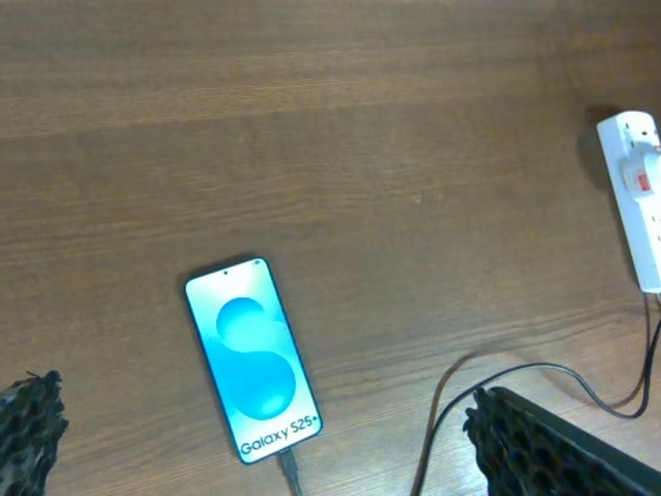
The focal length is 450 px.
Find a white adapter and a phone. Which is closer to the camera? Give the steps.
White adapter: pixel (652, 178), depth ≈ 46.4 cm
Phone: pixel (244, 332), depth ≈ 37.2 cm
Compare the depths: 37.2 < 46.4
Closer: phone
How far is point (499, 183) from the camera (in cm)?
47.7
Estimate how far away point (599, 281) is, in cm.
49.2
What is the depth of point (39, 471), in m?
0.09
